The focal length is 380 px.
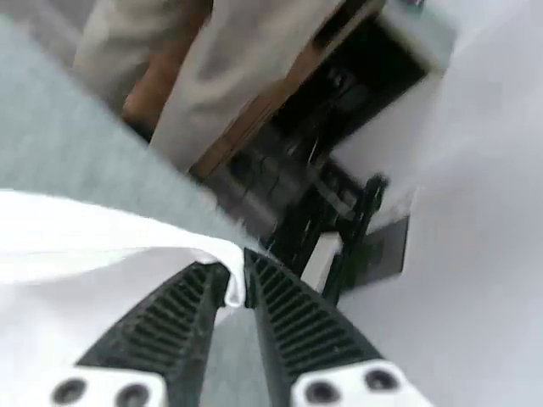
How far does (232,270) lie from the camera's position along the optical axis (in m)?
0.122

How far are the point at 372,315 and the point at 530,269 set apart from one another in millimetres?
425

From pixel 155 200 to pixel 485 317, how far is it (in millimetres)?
666

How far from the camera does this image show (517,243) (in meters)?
0.757

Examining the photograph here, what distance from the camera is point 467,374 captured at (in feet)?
2.244

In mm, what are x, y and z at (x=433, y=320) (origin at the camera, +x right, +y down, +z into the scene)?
(358, 265, 836)

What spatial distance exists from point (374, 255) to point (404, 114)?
45.3 cm

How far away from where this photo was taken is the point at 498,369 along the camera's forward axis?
638mm

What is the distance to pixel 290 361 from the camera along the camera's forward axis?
8.6 cm

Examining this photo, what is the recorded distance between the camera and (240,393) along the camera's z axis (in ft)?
1.029

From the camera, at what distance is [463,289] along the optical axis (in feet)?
2.663

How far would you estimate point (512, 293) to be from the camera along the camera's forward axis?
0.701 meters

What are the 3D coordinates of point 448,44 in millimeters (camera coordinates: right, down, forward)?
(526, -447, 1124)

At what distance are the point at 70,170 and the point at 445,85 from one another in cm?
110.9

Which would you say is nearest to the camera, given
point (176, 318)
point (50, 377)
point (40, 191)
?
point (50, 377)

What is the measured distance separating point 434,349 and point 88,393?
84.7cm

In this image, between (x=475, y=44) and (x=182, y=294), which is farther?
(x=475, y=44)

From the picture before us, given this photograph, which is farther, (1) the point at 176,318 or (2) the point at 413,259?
(2) the point at 413,259

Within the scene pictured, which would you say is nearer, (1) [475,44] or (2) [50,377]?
(2) [50,377]

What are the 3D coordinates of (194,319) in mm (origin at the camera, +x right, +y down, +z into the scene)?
(-18, 30, 96)

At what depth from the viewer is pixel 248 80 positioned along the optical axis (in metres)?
0.639

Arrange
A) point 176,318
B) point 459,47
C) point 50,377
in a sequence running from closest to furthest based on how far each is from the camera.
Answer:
1. point 50,377
2. point 176,318
3. point 459,47

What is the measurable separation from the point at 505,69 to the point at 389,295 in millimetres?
686
